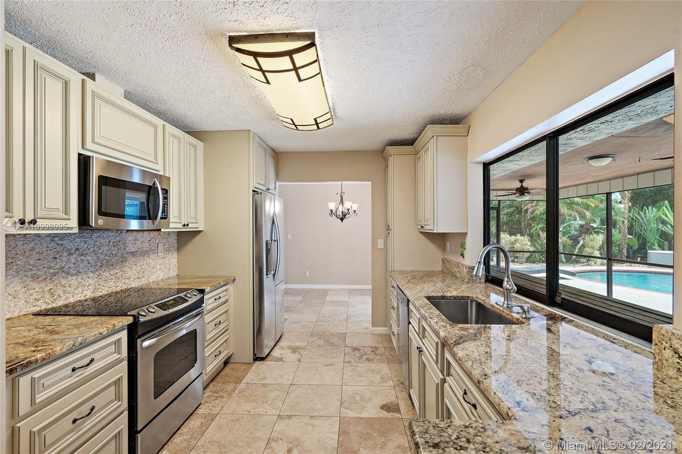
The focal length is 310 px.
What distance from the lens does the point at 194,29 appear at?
5.02 ft

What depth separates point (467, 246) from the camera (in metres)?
2.88

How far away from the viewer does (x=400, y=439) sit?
79.0 inches

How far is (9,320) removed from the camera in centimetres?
163

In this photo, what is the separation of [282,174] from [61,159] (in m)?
2.61

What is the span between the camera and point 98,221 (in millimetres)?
1743

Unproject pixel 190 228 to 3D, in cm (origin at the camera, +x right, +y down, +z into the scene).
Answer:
(-140, 1, 290)

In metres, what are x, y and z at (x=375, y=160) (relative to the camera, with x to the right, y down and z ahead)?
(0.44, -0.86, 4.03)

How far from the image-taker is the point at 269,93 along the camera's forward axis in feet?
6.65

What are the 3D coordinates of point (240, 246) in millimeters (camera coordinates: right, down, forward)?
(-1011, 199, 3119)

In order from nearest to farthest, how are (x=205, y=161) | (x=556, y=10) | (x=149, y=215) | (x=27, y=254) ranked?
1. (x=556, y=10)
2. (x=27, y=254)
3. (x=149, y=215)
4. (x=205, y=161)

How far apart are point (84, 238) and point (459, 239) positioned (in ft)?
10.2

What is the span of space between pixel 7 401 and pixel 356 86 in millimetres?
2331

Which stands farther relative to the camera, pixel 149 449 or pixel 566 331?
pixel 149 449

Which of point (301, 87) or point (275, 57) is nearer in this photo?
point (275, 57)

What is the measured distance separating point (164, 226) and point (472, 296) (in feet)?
7.90

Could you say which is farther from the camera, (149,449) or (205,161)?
(205,161)

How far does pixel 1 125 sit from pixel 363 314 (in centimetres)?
452

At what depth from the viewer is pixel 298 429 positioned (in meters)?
2.11

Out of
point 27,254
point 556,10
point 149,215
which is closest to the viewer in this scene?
point 556,10

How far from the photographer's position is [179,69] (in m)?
1.93

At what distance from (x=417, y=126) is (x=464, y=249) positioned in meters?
1.28

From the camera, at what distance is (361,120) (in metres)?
2.86
